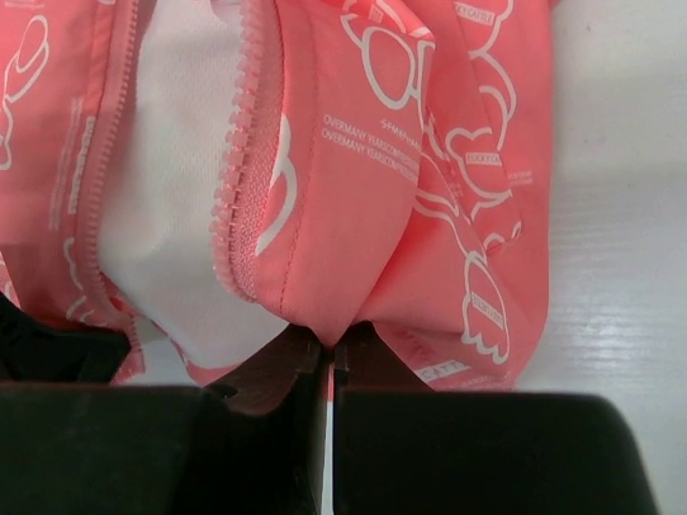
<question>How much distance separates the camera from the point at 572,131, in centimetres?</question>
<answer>approximately 21.0cm</answer>
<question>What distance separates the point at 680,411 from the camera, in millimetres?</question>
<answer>approximately 230mm</answer>
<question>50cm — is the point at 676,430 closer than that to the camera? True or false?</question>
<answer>true</answer>
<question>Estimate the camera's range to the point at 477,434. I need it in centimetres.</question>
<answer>approximately 3.2cm</answer>
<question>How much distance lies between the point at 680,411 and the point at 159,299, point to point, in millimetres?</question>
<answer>approximately 246mm</answer>
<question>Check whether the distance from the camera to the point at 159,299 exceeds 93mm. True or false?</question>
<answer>true</answer>
